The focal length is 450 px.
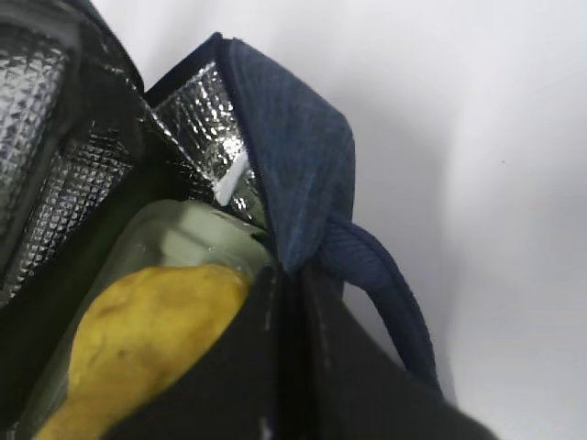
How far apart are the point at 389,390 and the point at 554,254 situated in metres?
0.166

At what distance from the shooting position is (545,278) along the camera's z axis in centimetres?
19.8

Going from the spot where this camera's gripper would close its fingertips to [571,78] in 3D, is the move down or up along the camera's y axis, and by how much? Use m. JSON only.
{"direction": "up", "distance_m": 0.086}

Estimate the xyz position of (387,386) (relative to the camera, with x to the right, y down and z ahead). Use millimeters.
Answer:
(14, 28, 68)

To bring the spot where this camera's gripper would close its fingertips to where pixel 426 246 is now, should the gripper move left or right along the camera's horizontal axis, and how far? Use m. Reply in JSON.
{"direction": "right", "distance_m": 0.068}

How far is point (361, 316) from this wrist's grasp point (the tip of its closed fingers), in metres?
0.110

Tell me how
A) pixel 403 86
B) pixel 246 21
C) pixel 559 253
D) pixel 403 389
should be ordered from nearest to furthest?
pixel 403 389 < pixel 559 253 < pixel 403 86 < pixel 246 21

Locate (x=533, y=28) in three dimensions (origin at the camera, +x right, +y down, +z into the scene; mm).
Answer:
(124, -91, 237)

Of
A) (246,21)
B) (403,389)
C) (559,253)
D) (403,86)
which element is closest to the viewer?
(403,389)

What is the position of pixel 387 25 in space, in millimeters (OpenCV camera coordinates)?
(59, -114, 289)

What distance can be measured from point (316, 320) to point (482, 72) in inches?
8.08

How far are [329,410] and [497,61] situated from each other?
0.232 meters

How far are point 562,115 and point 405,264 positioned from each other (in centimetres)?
10.3

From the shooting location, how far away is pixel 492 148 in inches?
8.98

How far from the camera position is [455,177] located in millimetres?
233

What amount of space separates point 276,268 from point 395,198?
14.8cm

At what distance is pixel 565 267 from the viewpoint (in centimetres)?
19.5

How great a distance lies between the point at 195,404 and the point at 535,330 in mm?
176

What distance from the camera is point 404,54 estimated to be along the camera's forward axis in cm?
27.4

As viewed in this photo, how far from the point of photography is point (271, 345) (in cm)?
8.1

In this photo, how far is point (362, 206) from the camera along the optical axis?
255mm

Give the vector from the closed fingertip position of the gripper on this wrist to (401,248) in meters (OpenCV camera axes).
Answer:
(0.056, -0.002, 0.115)

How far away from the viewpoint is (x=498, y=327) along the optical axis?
0.201 m

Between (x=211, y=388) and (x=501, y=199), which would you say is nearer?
(x=211, y=388)

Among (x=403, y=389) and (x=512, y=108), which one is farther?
(x=512, y=108)

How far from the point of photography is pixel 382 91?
275 mm
